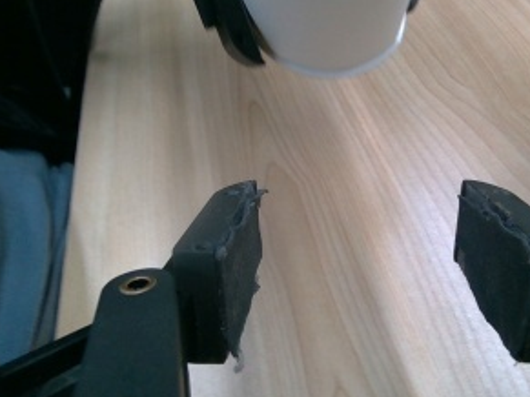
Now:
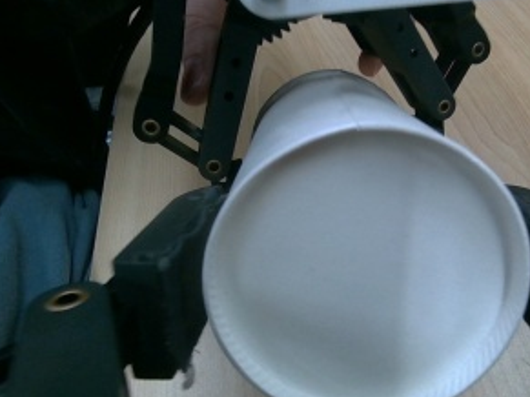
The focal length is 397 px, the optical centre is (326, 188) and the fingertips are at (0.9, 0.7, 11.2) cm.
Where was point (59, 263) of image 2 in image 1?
[39, 217]
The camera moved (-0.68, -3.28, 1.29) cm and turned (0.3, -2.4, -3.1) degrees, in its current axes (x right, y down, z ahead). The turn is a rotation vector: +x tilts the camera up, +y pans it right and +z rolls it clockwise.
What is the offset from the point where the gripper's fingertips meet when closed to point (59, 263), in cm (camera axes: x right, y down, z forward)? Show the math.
Same point in image 1: (39, 217)
Lens distortion: small
With the camera's turn undone = (39, 217) rotated by (-0.3, 2.4, 3.1) degrees = (62, 204)
Shift in y = 204 - 263 = -59 px
Pixels from centre = 204 - 188 = 16 px
Depth = (focal length * move down - pixels from centre * move ahead) / shift = (397 * (-3.28) - 16 * 1.29) / (-59) = (-1302.16 - 20.64) / (-59) = -1322.8 / (-59) = 22.4 cm
Right of the camera: about -15.3 cm
Down from the camera: about 4.2 cm
Offset = (right, down, depth) - fingertips = (-15.3, 4.2, 22.4) - (0.9, 0.7, 11.2) = (-16.2, 3.5, 11.2) cm
Is that point where the fingertips would close? no
